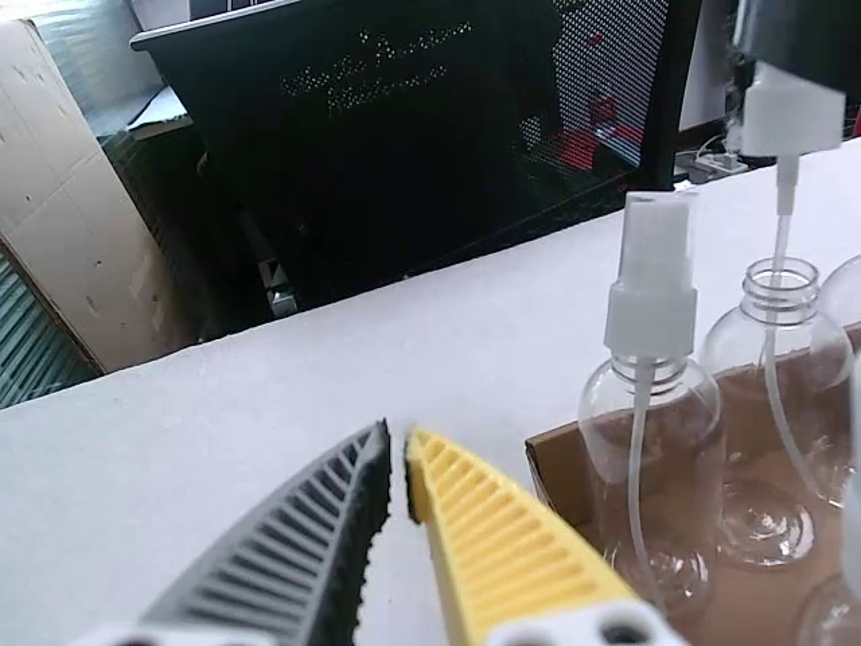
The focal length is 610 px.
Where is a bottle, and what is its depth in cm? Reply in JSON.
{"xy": [650, 404], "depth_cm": 17.6}
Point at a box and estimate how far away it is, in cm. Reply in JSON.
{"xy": [76, 238], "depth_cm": 112.1}
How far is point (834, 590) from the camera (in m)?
0.210
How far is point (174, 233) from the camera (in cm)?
153.1
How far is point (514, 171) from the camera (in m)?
0.648
